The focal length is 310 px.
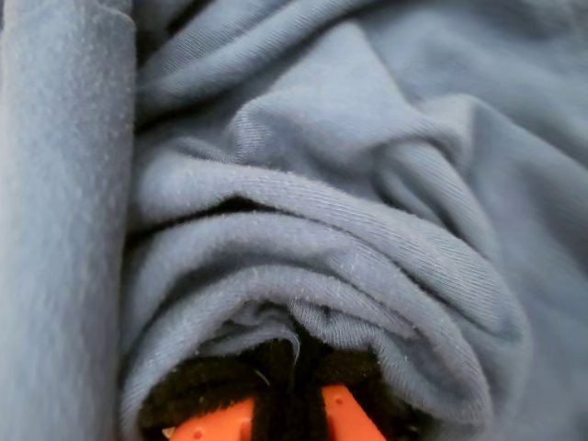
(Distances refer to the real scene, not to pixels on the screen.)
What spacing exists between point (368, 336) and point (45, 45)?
0.093m

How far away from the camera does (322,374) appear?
0.083m

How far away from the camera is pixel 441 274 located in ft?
0.237

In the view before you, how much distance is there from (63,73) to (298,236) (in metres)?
0.056

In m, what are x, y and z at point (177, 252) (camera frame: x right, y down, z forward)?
(-0.020, 0.007, 0.070)

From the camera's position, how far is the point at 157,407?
0.073 m

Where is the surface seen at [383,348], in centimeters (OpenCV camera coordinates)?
(2.9, 3.3, 8.0)

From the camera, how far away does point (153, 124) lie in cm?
8.7

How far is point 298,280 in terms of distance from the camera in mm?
75

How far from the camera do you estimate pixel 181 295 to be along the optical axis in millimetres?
73

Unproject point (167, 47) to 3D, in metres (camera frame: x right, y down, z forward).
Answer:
(-0.027, -0.046, 0.084)

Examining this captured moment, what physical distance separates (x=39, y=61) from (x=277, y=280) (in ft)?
0.210

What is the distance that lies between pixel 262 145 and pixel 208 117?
0.019 metres

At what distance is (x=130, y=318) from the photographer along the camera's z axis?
0.230ft

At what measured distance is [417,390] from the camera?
7.8cm

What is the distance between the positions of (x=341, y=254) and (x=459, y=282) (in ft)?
0.092

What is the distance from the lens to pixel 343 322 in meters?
0.081
